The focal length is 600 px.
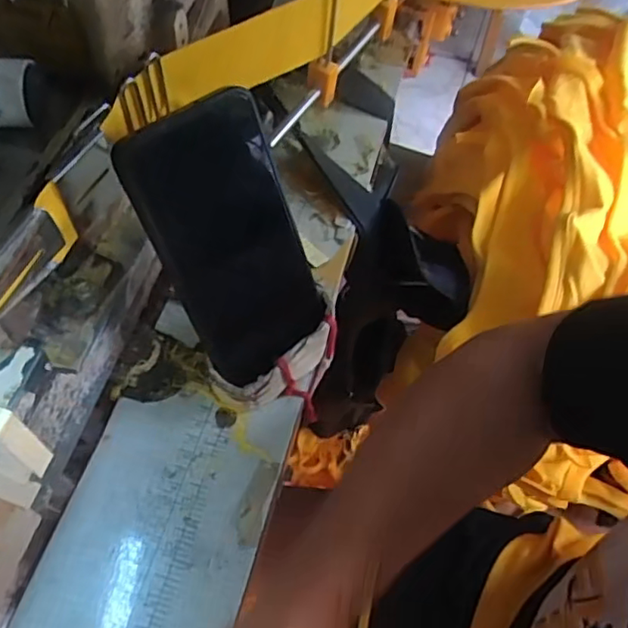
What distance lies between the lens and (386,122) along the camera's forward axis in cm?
51.7

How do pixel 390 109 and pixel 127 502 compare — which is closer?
pixel 127 502

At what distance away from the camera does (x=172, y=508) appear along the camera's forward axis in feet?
1.106

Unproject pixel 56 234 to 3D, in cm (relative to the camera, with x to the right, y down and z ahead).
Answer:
(-12.2, -3.8, 28.5)

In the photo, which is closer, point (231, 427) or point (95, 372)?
point (95, 372)

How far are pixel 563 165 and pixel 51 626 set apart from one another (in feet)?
1.649

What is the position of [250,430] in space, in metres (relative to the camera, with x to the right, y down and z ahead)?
(-0.038, 0.070, 0.363)

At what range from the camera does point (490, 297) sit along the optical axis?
0.470 m

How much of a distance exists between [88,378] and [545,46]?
60.6 cm

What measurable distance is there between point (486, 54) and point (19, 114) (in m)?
1.618

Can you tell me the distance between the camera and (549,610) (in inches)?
13.00

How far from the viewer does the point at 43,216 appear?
10.66 inches

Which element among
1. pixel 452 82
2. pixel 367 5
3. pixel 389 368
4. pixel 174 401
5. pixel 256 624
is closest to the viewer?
pixel 256 624

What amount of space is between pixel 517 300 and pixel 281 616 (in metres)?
0.325

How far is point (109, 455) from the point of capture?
0.348 m

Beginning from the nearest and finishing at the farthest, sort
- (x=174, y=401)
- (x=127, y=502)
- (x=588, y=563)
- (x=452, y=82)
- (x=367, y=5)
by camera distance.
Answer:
(x=588, y=563) → (x=127, y=502) → (x=174, y=401) → (x=367, y=5) → (x=452, y=82)

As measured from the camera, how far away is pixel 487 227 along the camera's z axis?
0.532 meters

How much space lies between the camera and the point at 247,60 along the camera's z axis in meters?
0.357

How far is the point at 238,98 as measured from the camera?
0.987 ft

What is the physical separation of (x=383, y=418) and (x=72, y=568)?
182mm

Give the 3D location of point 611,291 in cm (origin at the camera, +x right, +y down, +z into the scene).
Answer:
(22.0, -1.7, 44.5)

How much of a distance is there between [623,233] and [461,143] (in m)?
0.203
